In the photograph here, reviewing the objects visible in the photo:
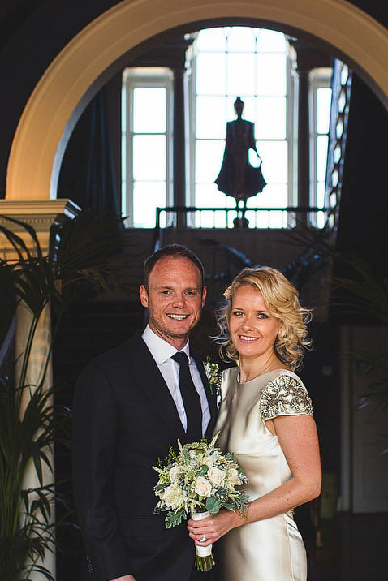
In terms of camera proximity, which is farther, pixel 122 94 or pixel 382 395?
pixel 122 94

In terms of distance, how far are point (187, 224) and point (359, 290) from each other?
9655mm

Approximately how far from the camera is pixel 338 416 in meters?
13.0

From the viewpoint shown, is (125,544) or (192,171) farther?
(192,171)

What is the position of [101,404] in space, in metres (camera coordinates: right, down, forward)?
(-0.28, 0.35, 3.14)

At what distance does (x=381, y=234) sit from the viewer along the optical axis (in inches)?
342

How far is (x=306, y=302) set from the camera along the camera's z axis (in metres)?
11.5

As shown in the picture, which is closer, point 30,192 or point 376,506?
point 30,192

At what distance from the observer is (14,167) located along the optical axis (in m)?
5.88

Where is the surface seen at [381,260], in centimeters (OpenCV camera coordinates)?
(162, -26, 876)

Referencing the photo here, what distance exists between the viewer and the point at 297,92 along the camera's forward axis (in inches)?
616

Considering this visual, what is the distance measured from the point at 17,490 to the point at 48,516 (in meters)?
0.21

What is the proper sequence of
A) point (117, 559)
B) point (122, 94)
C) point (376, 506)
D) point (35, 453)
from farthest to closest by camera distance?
point (122, 94) → point (376, 506) → point (35, 453) → point (117, 559)

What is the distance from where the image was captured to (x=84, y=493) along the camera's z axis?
309 centimetres

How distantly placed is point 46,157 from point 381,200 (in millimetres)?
3585

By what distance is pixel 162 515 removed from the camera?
3.20 m

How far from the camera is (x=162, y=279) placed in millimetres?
3226

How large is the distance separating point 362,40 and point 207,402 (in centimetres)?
323

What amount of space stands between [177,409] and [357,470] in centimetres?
993

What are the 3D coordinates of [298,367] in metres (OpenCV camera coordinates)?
(0.36, 0.27, 3.51)

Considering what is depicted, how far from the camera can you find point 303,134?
15573mm

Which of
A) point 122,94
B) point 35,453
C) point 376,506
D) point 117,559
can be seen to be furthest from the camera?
point 122,94

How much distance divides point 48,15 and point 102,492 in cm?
369
